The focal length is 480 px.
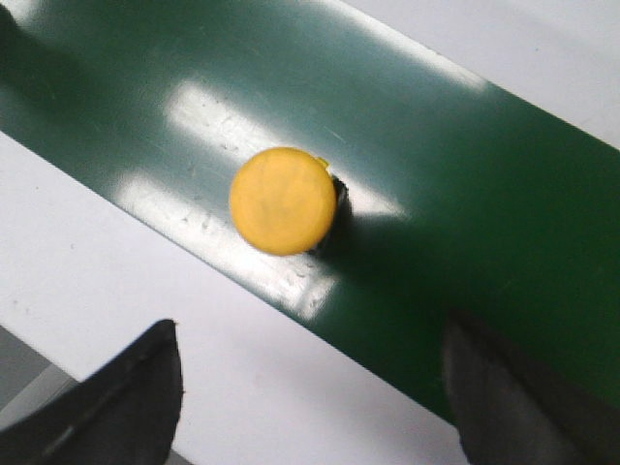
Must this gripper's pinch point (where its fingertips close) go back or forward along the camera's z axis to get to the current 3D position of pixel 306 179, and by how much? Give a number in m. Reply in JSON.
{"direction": "forward", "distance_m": 0.039}

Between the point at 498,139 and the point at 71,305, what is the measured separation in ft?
0.946

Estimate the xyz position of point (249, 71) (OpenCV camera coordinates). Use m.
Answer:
(-0.030, -0.077, 0.246)

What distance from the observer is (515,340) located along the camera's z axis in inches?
8.77

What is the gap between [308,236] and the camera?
15.6cm

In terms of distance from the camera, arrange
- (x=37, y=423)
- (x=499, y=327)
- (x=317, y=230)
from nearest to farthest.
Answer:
(x=37, y=423)
(x=317, y=230)
(x=499, y=327)

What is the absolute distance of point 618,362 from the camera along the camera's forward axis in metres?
0.217

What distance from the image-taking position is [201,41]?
25.1cm

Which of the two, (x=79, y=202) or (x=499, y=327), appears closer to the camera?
(x=499, y=327)

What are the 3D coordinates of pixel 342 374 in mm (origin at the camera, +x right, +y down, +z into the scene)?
(23, 97, 304)

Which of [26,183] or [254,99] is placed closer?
[254,99]

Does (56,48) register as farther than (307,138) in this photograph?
Yes

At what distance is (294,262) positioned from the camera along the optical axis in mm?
239

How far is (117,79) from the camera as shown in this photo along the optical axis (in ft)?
0.843

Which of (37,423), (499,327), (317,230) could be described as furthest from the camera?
(499,327)

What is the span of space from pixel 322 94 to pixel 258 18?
53 millimetres

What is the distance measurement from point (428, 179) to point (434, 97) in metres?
0.040

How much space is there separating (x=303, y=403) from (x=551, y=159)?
0.203 metres

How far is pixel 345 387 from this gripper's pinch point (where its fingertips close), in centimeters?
20.2

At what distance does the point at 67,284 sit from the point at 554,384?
0.324 m

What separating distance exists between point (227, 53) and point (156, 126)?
0.053 metres

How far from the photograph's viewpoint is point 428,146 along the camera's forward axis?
230 mm

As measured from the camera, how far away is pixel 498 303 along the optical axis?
224 mm

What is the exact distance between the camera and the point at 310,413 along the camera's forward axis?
30.6 centimetres

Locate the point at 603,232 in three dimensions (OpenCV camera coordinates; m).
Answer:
(0.134, 0.005, 0.218)

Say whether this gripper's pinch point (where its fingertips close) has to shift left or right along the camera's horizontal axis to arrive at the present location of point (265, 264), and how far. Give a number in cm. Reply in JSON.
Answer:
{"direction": "left", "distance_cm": 2.4}

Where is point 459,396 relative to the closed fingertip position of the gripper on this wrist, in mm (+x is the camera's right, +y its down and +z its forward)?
(30, 6, -12)
